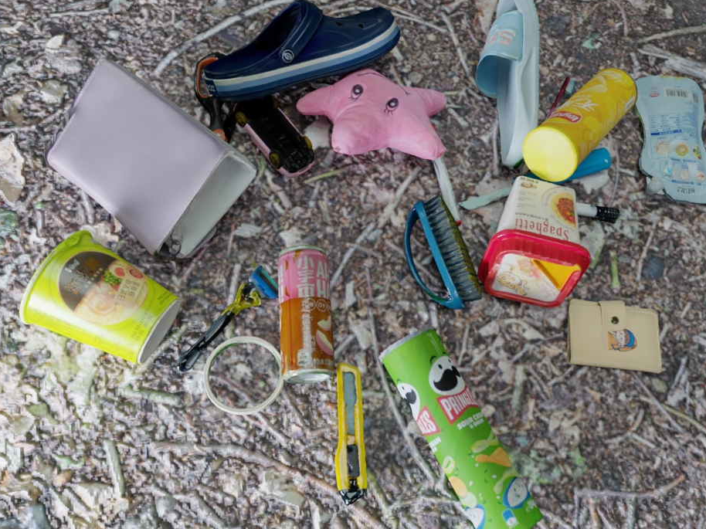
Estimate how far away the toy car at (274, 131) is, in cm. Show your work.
Opposite edges: (246, 101), (304, 173)
True size parallel to the image plane ≈ 11.5 cm
Apparent size = sqrt((304 - 246)^2 + (173 - 101)^2) = 92 px
Focal length ≈ 710 px
Distance from the camera = focal length * true size / apparent size = 710 * 11.5 / 92 = 88.8 cm
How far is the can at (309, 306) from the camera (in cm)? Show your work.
Opposite edges: (300, 245), (309, 383)
True size parallel to the image plane ≈ 15.4 cm
Apparent size = sqrt((309 - 300)^2 + (383 - 245)^2) = 138 px
Distance from the camera = focal length * true size / apparent size = 710 * 15.4 / 138 = 79.2 cm
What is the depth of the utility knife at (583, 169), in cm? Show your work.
Opposite edges: (465, 208), (610, 155)
True size parallel to the image plane ≈ 20.3 cm
Apparent size = sqrt((610 - 465)^2 + (208 - 155)^2) = 154 px
Distance from the camera = focal length * true size / apparent size = 710 * 20.3 / 154 = 93.6 cm
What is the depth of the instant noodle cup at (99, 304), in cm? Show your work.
Opposite edges: (39, 264), (155, 349)
True size parallel to the image plane ≈ 15.1 cm
Apparent size = sqrt((155 - 39)^2 + (349 - 264)^2) = 144 px
Distance from the camera = focal length * true size / apparent size = 710 * 15.1 / 144 = 74.5 cm
